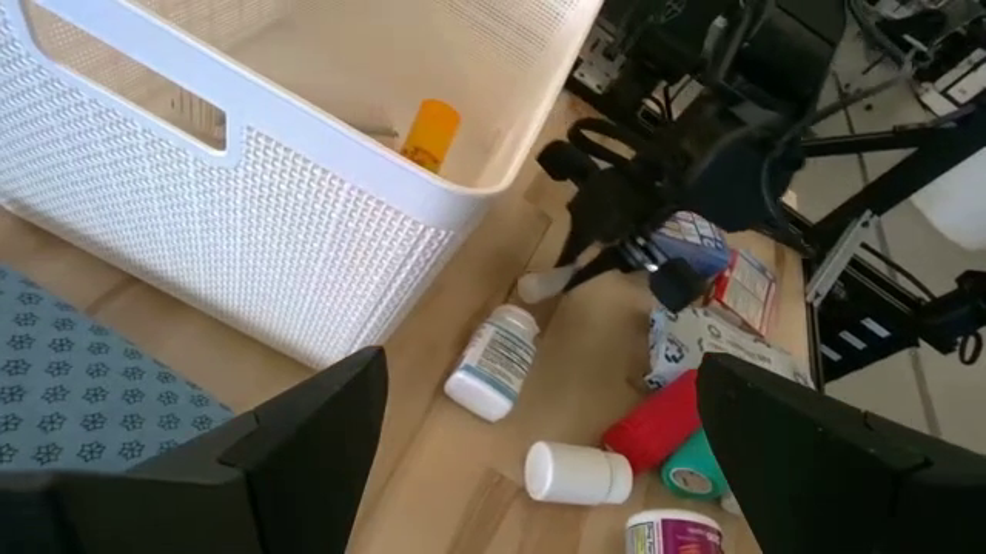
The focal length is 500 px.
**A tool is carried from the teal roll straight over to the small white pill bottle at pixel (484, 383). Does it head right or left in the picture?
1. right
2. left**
2

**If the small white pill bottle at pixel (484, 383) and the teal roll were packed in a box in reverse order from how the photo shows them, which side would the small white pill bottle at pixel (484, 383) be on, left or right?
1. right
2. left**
1

